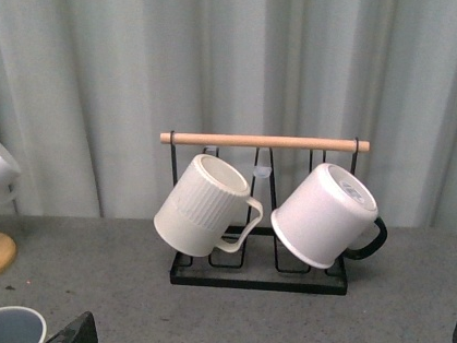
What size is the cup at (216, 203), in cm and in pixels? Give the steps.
True size ≈ 11.4 cm
Opposite edges: (184, 252), (238, 171)
Size in pixels = √((238 − 184)² + (252 − 171)²) = 97 px
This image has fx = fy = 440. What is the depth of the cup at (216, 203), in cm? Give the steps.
Depth = focal length × true size ÷ size in pixels = 440 × 11.4 ÷ 97 = 51.7 cm
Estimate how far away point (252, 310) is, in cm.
51.7
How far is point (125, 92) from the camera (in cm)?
60.3
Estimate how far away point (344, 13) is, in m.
0.552
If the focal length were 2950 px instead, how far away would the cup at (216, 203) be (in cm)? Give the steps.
Depth = focal length × true size ÷ size in pixels = 2950 × 11.4 ÷ 97 = 346.7 cm
